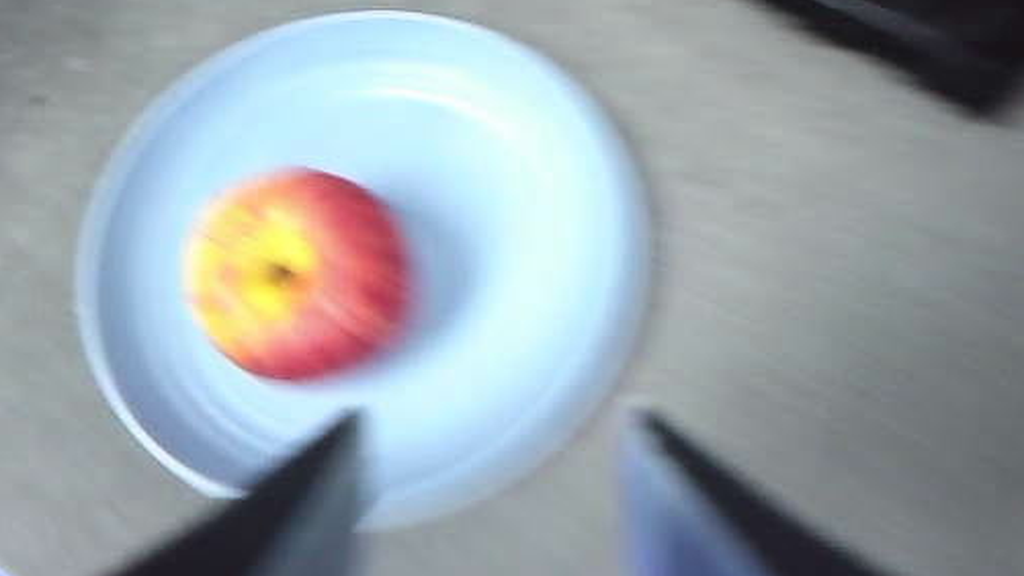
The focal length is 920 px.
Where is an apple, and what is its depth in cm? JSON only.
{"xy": [297, 263], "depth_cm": 28.2}
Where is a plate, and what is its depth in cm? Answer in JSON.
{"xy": [502, 171], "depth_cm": 36.3}
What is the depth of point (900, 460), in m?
0.33
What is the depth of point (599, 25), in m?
0.39
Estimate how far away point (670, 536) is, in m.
0.11
